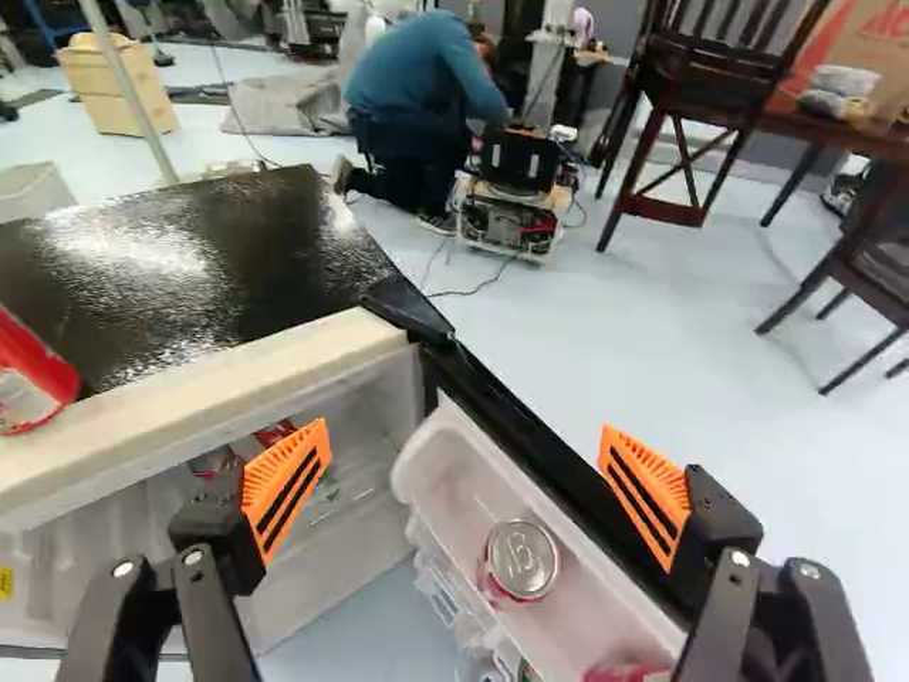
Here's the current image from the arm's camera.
the can width - 2.1 in.
farther of the can and the person - The person.
dist the person to the can - 70.4 in.
